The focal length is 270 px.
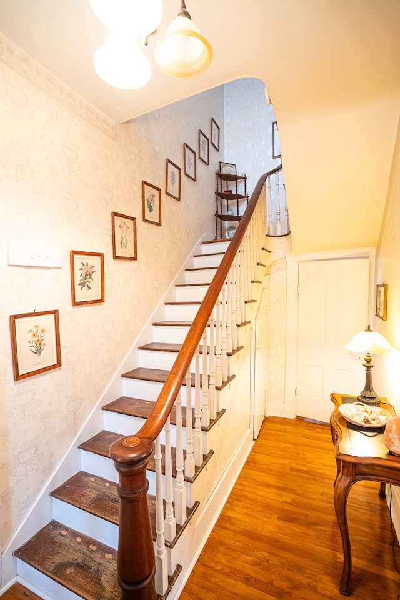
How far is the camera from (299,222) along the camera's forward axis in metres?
2.66

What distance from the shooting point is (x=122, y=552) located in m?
0.88

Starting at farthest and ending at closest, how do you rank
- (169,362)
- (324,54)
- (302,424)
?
1. (302,424)
2. (169,362)
3. (324,54)

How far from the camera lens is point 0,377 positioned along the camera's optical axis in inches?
53.6

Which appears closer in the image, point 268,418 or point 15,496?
point 15,496

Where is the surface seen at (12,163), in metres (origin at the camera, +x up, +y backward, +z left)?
(0.71, -1.40, 0.98)

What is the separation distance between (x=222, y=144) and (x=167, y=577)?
486cm

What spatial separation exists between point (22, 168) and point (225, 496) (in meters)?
2.53

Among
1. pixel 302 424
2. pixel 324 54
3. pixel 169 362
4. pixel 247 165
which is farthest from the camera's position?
pixel 247 165

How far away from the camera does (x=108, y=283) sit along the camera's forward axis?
80.3 inches

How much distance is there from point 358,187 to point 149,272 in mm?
1896

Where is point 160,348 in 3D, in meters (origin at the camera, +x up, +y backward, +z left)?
(-0.41, -2.28, 0.34)

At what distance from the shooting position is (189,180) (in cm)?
327

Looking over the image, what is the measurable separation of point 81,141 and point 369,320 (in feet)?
10.0

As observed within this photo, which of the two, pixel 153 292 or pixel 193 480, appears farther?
pixel 153 292

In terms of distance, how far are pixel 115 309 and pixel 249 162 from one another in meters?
3.43

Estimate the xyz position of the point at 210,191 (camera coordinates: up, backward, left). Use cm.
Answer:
(158, -391, -16)

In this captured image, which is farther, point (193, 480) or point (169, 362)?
point (169, 362)

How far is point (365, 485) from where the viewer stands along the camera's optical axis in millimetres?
2197

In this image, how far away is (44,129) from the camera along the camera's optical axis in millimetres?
1556

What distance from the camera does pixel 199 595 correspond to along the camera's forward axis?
1.39 metres

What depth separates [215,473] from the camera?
182 cm

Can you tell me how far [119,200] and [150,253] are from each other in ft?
1.84
